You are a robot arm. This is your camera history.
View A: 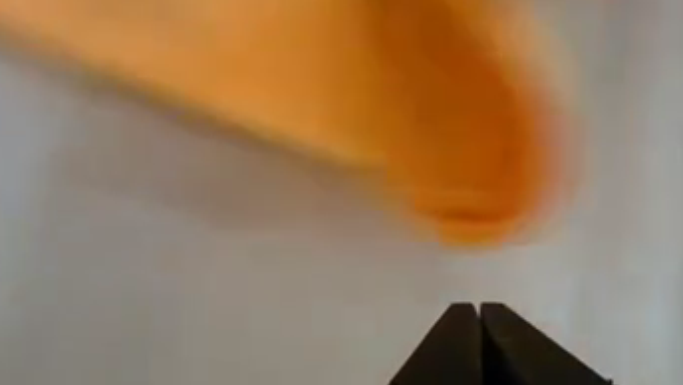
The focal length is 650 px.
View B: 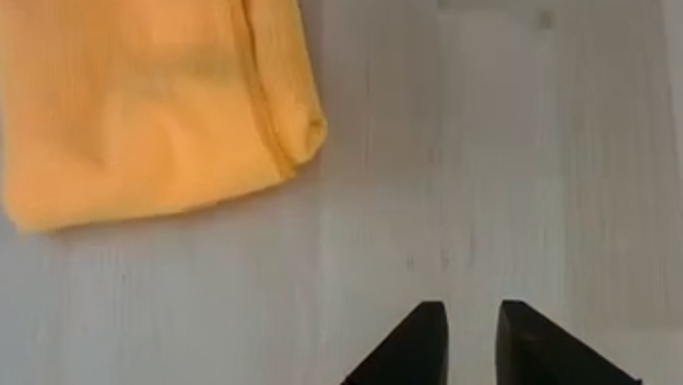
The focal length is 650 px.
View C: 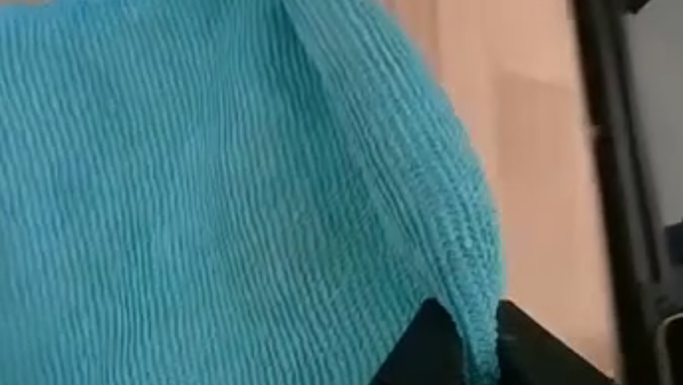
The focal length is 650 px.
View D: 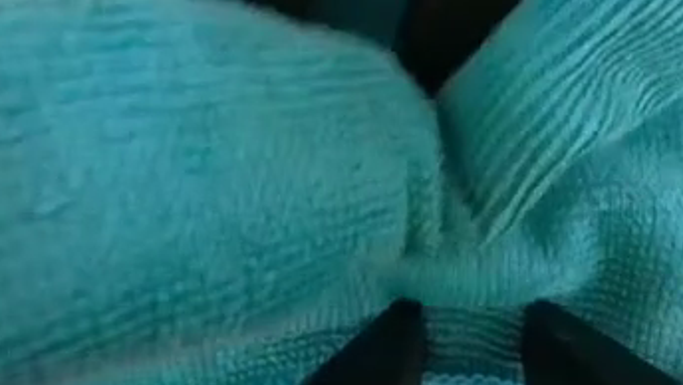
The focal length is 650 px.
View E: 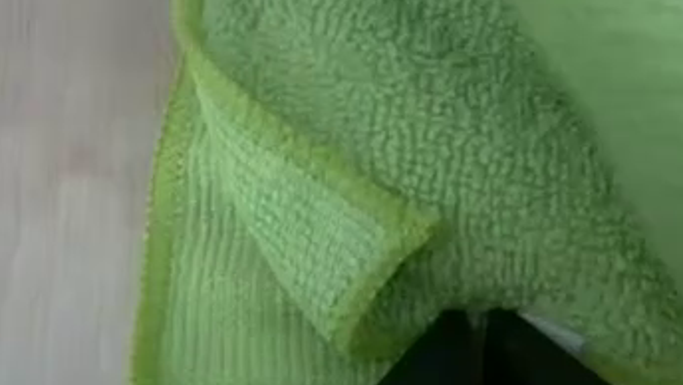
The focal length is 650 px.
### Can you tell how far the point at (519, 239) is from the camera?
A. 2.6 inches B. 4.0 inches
B

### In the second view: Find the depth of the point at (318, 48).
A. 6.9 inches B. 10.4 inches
B

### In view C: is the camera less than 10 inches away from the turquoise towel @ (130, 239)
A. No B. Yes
B

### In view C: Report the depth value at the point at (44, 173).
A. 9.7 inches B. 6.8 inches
B

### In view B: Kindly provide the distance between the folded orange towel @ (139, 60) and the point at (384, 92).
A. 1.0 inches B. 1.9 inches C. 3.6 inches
C

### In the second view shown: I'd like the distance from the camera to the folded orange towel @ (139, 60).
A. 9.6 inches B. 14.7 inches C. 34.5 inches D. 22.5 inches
A

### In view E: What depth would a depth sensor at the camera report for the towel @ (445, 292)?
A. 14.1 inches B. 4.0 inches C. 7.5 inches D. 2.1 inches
B

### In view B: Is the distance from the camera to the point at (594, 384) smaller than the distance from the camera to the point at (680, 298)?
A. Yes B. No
A

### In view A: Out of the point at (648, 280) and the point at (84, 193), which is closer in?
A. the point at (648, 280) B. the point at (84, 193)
B

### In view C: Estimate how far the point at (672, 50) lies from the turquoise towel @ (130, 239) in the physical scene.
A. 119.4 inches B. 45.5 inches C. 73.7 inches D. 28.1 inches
C

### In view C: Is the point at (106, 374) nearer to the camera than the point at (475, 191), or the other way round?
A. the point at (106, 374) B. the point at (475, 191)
B

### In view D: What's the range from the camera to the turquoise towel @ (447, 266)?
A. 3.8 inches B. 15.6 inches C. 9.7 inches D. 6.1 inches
A

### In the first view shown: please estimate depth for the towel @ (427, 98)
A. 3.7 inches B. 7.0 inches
B

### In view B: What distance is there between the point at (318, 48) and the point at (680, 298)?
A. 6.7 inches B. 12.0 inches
A

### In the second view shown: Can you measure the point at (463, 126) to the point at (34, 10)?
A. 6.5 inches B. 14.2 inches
A

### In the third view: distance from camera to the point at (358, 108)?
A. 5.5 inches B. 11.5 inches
A

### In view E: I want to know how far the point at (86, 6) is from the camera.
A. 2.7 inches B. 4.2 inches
B

